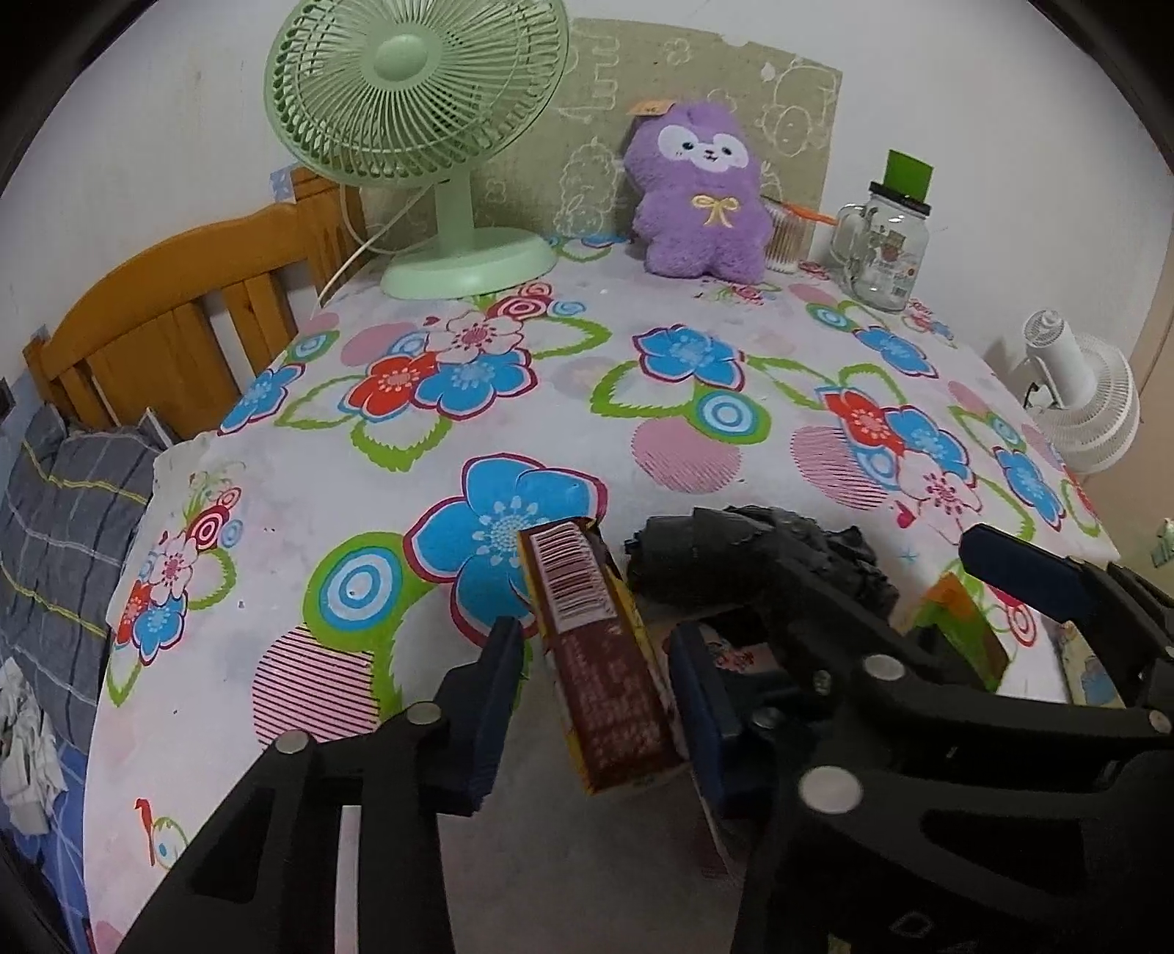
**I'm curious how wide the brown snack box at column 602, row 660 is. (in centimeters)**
about 2.3 centimeters

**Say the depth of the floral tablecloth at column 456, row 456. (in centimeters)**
about 21.0 centimeters

